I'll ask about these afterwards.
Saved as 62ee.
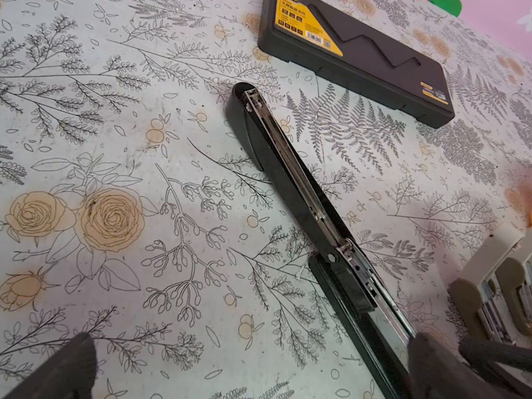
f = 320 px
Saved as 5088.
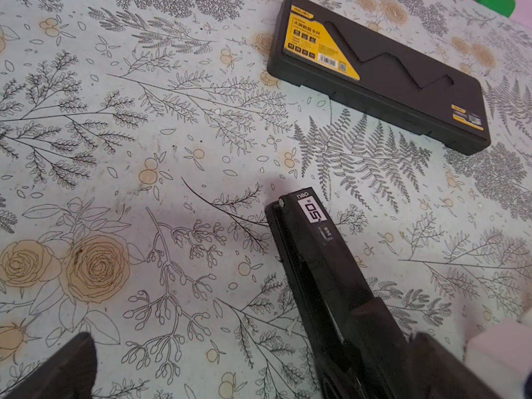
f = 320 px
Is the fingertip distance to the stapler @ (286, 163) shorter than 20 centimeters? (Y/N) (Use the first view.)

Y

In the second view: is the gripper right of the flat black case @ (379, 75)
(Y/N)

N

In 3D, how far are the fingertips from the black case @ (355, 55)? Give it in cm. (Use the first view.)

32.4 centimeters

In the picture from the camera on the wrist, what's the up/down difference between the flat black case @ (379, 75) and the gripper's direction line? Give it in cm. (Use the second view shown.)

1.9 centimeters up

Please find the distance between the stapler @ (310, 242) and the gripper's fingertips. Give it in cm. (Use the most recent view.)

12.6 centimeters

